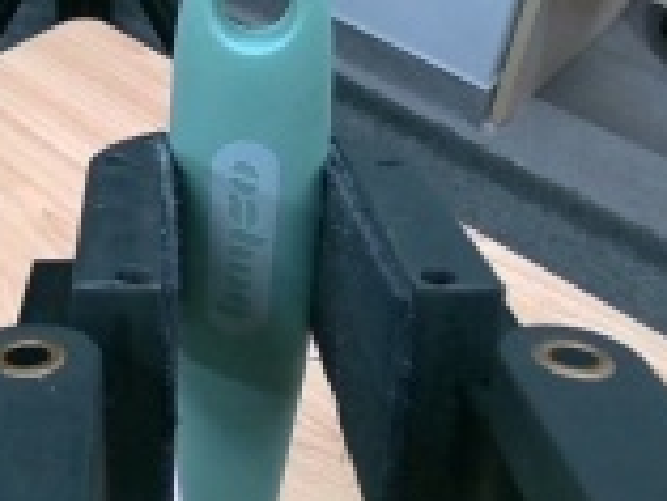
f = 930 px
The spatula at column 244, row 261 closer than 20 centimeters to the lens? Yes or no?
yes

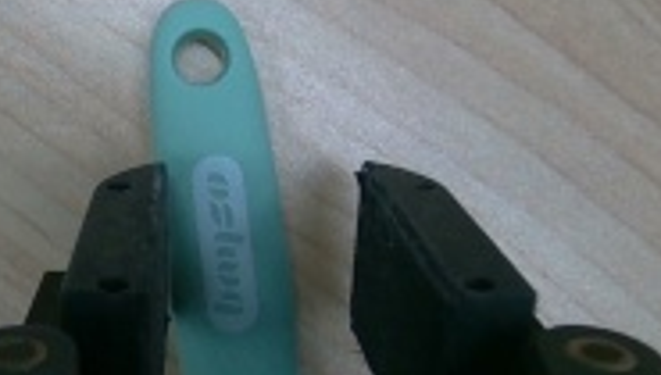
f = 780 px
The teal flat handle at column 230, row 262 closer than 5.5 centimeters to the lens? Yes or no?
no

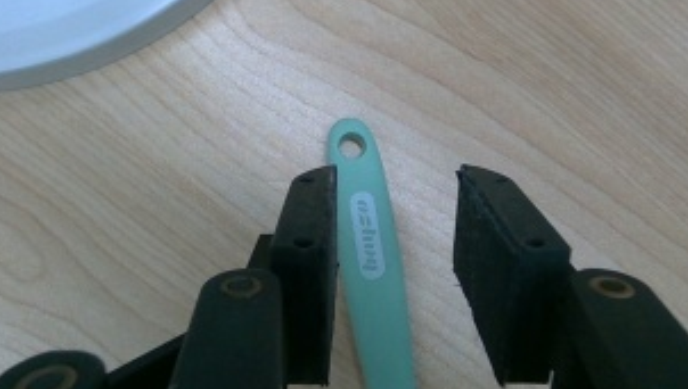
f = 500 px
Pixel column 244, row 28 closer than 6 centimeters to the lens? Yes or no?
no

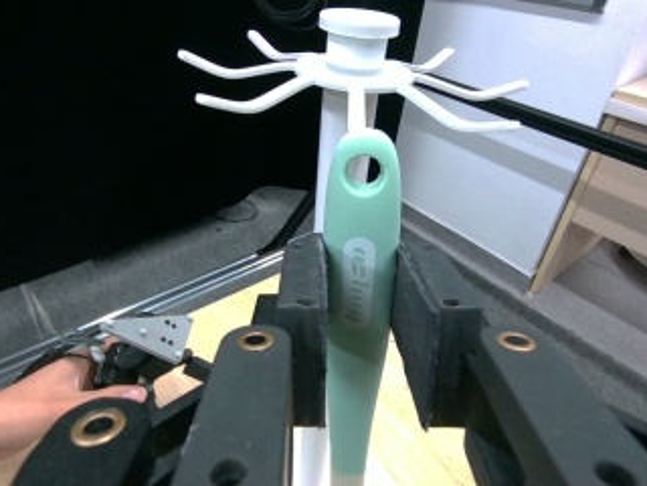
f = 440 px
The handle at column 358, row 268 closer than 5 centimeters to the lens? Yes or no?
no

